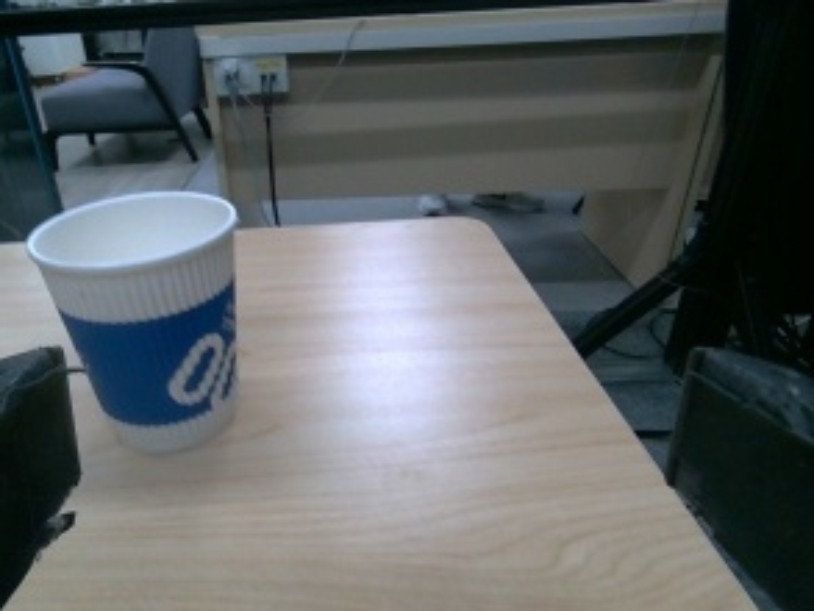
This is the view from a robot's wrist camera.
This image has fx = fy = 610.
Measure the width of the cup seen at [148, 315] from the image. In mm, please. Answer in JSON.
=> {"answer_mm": 63}
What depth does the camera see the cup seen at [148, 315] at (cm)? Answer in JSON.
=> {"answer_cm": 21.5}
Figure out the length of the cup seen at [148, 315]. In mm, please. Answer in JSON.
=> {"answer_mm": 108}
